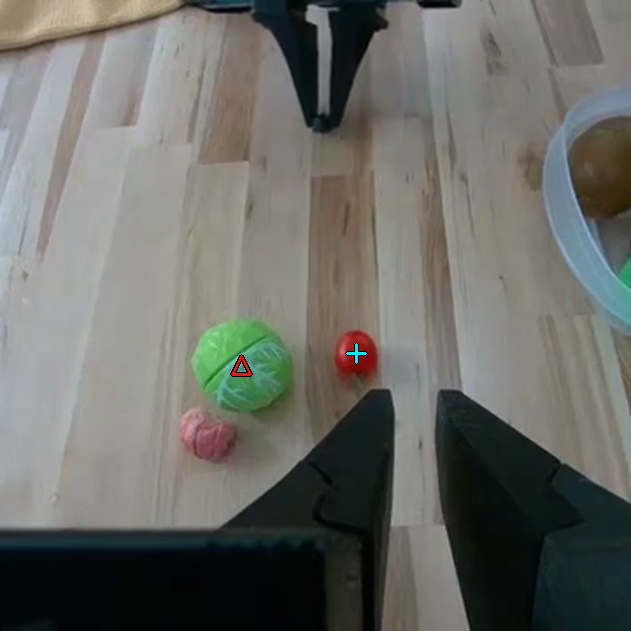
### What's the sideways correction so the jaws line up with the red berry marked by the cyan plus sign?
Looks like 1.9 centimeters to the left.

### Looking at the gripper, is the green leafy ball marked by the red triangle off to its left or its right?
Left!

